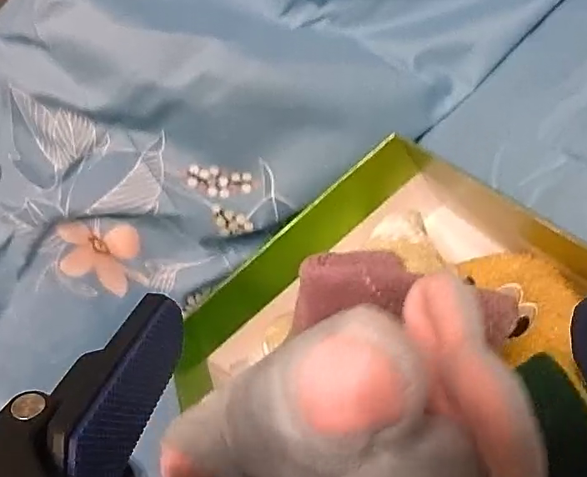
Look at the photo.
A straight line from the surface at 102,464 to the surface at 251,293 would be 25.0 cm long.
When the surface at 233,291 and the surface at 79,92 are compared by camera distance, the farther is the surface at 79,92.
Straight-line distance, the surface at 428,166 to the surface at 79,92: 28.6 cm.
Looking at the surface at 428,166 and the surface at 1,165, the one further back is the surface at 1,165.
